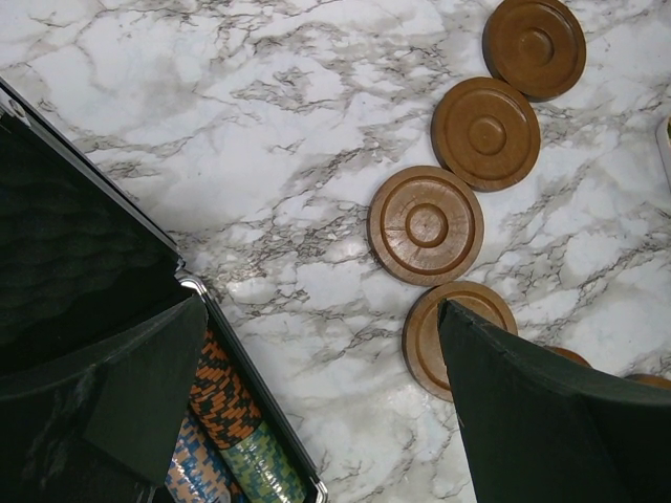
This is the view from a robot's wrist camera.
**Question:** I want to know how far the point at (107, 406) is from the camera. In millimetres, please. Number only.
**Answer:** 86

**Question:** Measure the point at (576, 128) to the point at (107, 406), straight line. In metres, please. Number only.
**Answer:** 0.472

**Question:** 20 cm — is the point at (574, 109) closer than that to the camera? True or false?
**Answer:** False

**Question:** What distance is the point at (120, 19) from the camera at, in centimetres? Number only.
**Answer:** 34.6

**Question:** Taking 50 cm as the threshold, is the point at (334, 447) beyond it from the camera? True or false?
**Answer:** False

